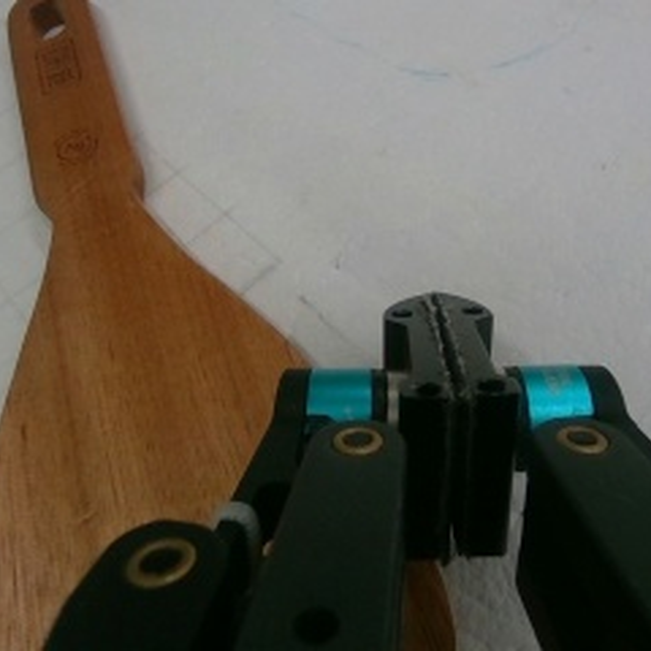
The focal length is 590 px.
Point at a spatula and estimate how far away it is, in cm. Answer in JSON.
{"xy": [120, 405], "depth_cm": 11.1}
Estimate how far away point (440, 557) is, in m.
0.08
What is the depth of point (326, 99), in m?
0.15
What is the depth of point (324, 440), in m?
0.07
